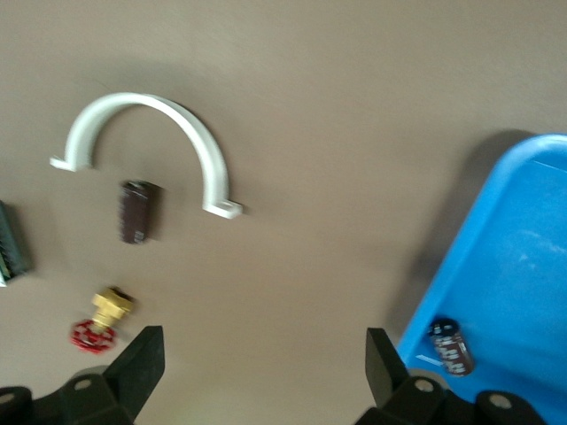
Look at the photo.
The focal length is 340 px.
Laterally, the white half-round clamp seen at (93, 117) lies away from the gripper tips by 17.6 centimeters to the left.
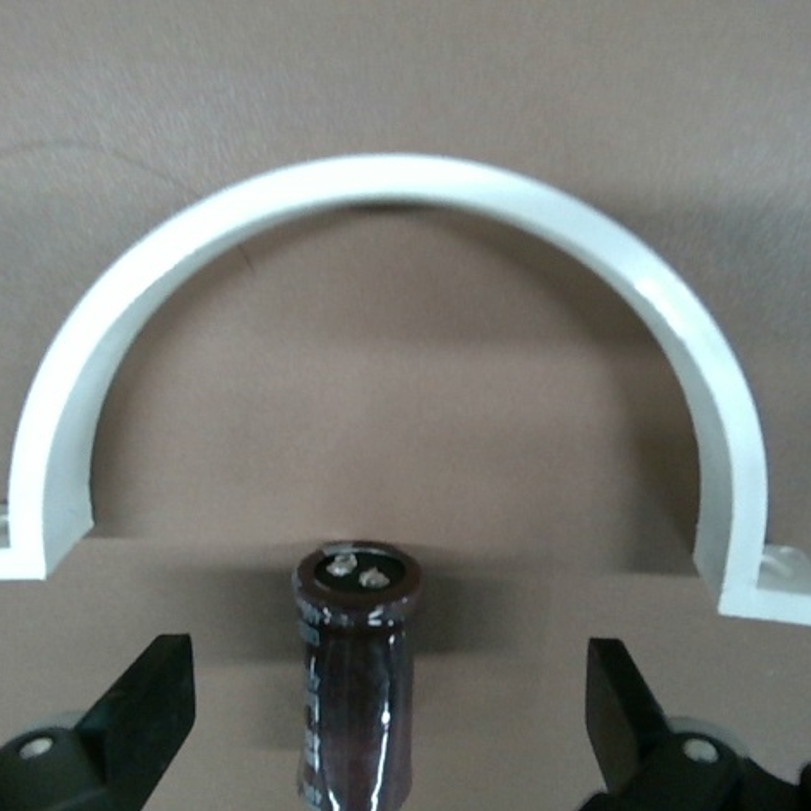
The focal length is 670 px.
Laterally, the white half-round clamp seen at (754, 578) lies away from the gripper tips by 8.1 centimeters to the right.
